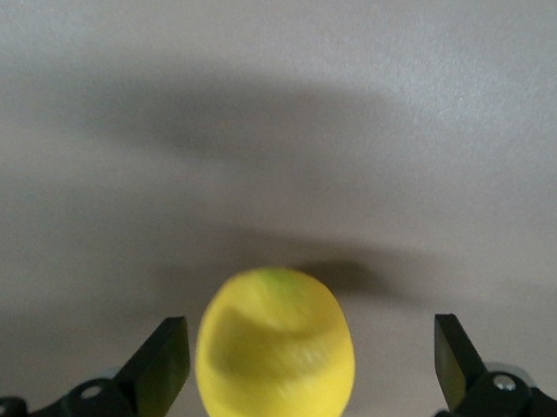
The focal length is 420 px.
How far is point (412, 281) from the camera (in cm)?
17.9
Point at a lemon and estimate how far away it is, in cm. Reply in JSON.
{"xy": [276, 350], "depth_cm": 13.4}
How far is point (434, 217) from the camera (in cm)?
17.3
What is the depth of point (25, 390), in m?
0.187
